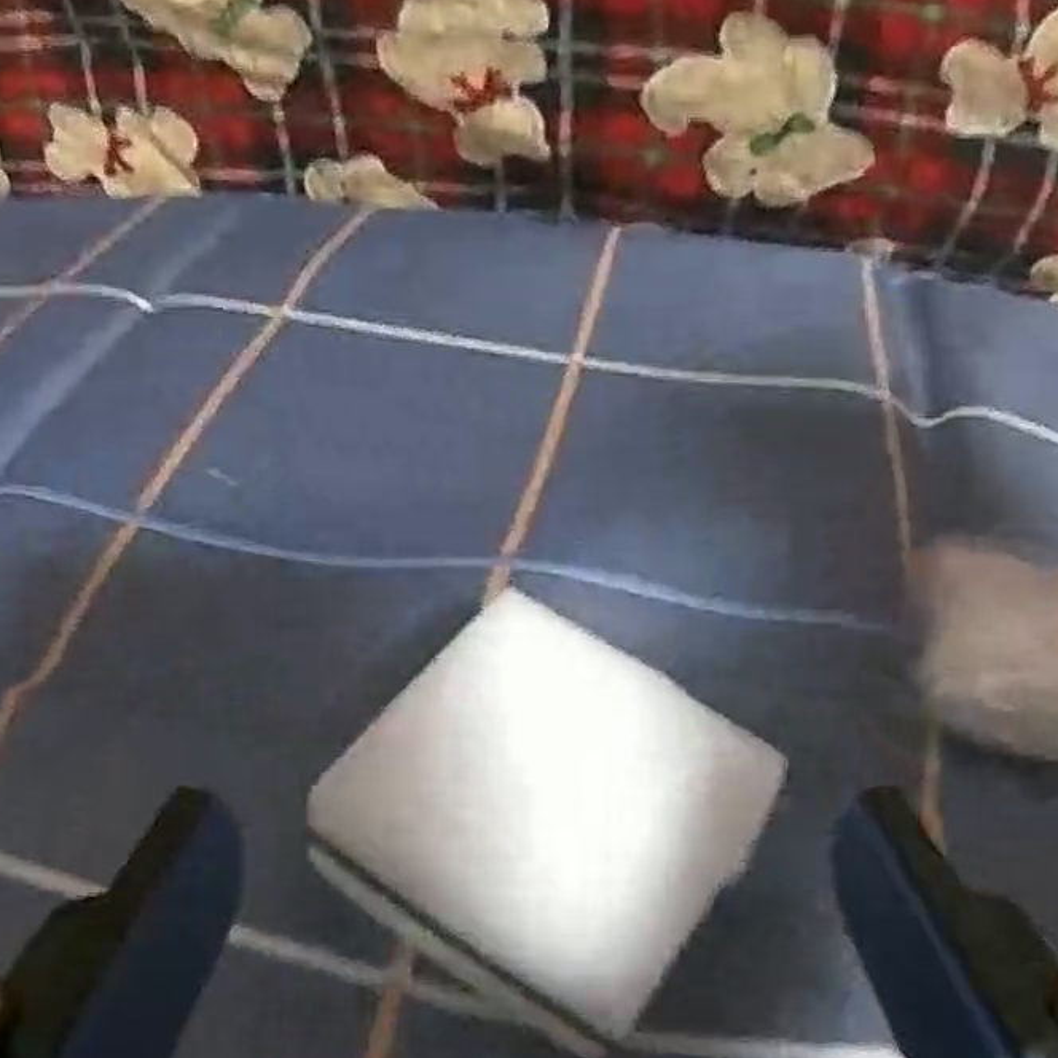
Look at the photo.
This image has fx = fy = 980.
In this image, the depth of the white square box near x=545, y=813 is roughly 14 cm.
